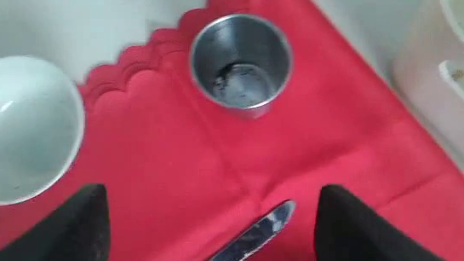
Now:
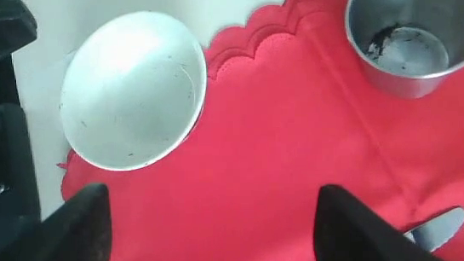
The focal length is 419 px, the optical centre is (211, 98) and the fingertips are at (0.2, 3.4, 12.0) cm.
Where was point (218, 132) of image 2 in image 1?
[99, 158]
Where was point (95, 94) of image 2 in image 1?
out of view
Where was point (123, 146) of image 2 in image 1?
[7, 180]
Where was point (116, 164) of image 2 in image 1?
[3, 198]
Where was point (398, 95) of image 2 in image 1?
[242, 118]
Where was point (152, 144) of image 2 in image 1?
[38, 175]
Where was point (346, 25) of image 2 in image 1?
[191, 69]
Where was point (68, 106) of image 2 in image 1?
out of view
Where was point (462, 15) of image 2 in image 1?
[274, 57]
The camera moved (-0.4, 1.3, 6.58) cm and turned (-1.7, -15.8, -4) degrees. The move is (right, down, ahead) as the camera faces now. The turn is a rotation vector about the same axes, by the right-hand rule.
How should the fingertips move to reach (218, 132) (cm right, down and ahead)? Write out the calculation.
Match in image 1: (99, 158)
Lens distortion: small
Corrected for the turn = (99, 158) rotated by (1.7, 15.8, 4) degrees = (214, 140)
Shift in y = 140 - 132 = 8 px, too small to triangulate
Depth: about 34.0 cm
Right of the camera = (x - centre x) * depth / focal length = (218 - 211) * 34.0 / 419 = 0.6 cm
Down from the camera = (y - centre y) * depth / focal length = (132 - 98) * 34.0 / 419 = 2.8 cm
Offset = (right, down, depth) - fingertips = (0.6, 2.8, 34.0) - (0.2, 3.4, 12.0) = (0.4, -0.6, 22.0) cm
Between the fingers? no
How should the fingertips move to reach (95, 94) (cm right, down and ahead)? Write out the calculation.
Match in image 1: out of view, so can't triangulate
Depth: about 35.8 cm
Right of the camera = (x - centre x) * depth / focal length = (95 - 211) * 35.8 / 419 = -9.9 cm
Down from the camera = (y - centre y) * depth / focal length = (94 - 98) * 35.8 / 419 = -0.3 cm
Offset = (right, down, depth) - fingertips = (-9.9, -0.3, 35.8) - (0.2, 3.4, 12.0) = (-10.1, -3.7, 23.8) cm
Between the fingers? no
